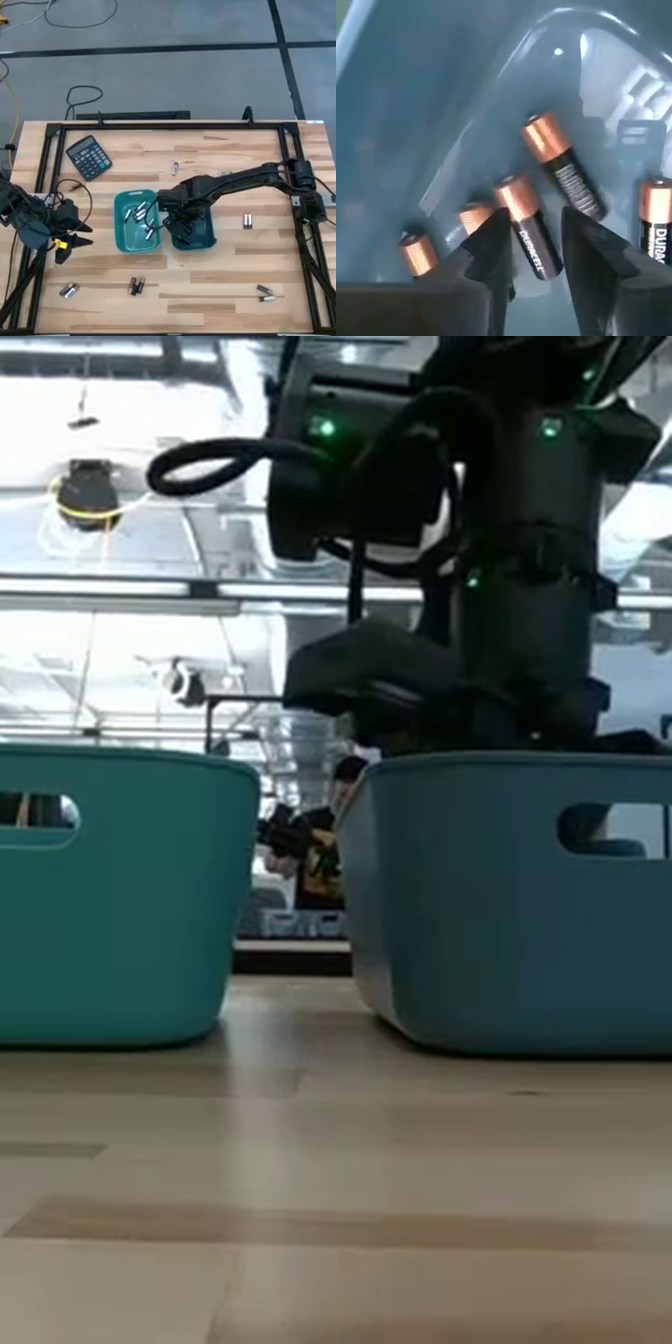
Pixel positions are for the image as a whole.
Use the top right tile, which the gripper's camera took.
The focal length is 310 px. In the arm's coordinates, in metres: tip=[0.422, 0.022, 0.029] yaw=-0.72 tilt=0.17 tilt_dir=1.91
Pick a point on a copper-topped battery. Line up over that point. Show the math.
Copper-topped battery: at (525, 233)
Where the gripper would land: (535, 208)
Error right in the image ≈ -0.003 m
Error up in the image ≈ -0.010 m
Image right, in the arm's axes = (cos(yaw), sin(yaw)) = (cos(-0.72), sin(-0.72)) = (0.752, -0.659)
Image up, in the arm's axes = (-sin(yaw), cos(yaw)) = (0.659, 0.752)
Move = error right × image right + error up × image up = -0.003 × (0.752, -0.659) + (-0.010) × (0.659, 0.752) = (-0.009, -0.006) m
Target = tip + move = (0.422, 0.022) + (-0.009, -0.006) = (0.413, 0.016) m
Distance to move = √((-0.009)² + (-0.006)²) = 0.011 m
Lined up before the move (within 0.02 m)? 0.011 < 0.02, so yes
